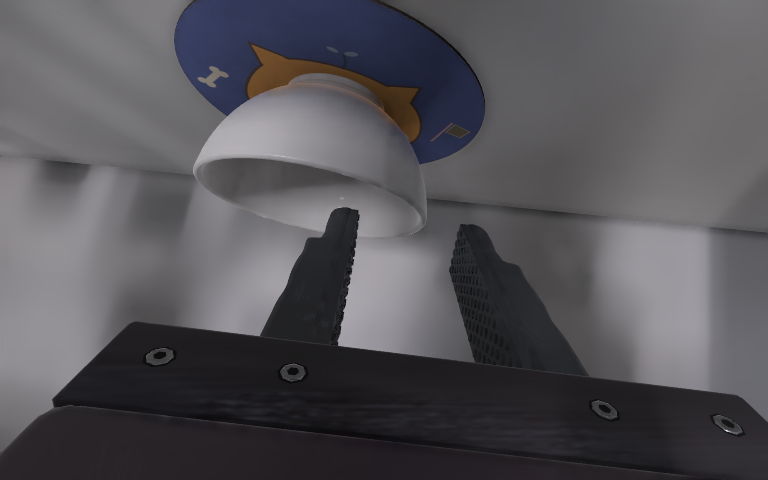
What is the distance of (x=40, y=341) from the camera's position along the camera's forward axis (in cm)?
39.0

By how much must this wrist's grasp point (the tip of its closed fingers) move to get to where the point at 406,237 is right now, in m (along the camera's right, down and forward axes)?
(0.009, -0.003, 0.167)

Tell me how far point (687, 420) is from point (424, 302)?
0.268 m

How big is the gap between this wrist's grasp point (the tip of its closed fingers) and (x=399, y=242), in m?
0.167

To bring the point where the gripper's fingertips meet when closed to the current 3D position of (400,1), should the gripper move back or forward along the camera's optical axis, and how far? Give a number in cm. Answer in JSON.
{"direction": "back", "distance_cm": 3.1}

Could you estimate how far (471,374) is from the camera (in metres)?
0.073

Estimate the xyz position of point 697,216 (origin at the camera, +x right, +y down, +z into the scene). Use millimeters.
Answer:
(218, -16, 296)

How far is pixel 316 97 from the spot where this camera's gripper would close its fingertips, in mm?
71

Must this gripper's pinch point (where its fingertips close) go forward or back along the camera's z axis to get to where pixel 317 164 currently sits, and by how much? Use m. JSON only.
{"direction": "back", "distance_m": 0.025}

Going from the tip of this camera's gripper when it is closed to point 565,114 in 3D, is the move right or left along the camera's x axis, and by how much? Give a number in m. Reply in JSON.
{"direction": "right", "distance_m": 0.078}

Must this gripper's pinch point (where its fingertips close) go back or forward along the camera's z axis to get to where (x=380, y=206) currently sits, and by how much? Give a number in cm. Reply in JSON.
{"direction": "forward", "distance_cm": 7.1}

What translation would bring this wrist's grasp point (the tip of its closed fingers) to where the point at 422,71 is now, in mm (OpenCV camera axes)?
(8, -75, 3)

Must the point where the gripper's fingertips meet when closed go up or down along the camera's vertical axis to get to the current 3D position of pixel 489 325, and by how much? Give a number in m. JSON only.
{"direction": "down", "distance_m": 0.024}

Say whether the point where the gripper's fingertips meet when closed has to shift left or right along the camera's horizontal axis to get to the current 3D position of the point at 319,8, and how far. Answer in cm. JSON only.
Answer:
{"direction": "left", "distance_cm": 3.4}

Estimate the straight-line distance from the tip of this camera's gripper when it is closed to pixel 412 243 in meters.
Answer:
0.165

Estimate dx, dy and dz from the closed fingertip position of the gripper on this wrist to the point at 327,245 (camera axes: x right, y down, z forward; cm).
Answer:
(-2.8, 0.1, -4.6)

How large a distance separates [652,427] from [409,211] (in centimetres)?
17.6

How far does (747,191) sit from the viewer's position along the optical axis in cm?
24.9

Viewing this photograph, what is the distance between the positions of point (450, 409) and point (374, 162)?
0.396 feet

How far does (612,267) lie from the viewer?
318 mm
